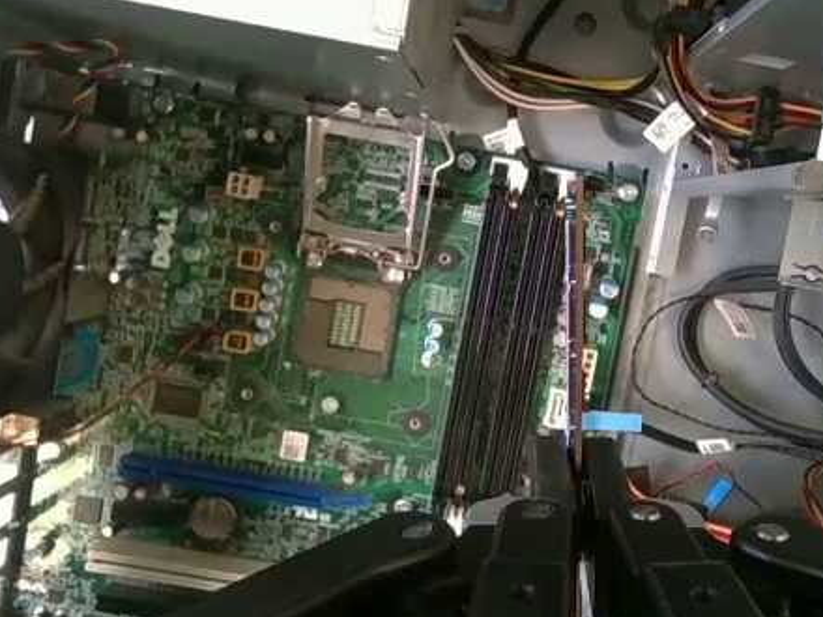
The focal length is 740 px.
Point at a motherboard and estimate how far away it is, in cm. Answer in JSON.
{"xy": [283, 367], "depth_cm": 32.4}
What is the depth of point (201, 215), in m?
0.310
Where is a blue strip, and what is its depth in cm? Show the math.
Pixel: (137, 466)
Endpoints: (120, 463), (368, 505)
Span in pixels = √((368 - 120)² + (505 - 463)²) = 252 px
Actual span ≈ 10.6 cm
Depth = focal length · actual span / span in pixels = 740 · 10.6 / 252 = 31.1 cm
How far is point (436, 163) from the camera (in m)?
0.314
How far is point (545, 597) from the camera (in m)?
0.089
